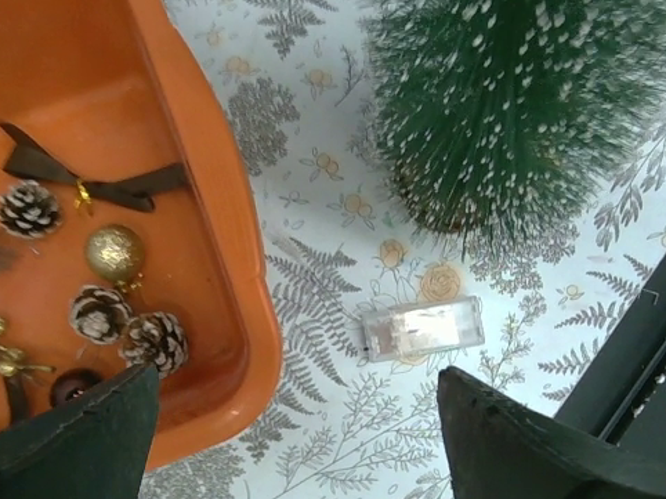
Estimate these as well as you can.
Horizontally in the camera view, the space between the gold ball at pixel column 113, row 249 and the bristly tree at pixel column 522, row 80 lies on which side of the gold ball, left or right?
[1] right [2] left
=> 1
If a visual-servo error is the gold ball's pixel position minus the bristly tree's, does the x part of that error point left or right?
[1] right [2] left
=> 2
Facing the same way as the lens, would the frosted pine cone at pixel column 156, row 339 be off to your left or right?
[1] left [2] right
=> 1
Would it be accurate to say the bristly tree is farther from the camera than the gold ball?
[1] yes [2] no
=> 2
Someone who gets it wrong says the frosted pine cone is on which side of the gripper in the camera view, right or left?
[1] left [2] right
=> 2
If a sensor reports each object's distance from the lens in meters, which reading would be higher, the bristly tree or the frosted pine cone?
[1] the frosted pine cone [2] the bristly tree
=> 1
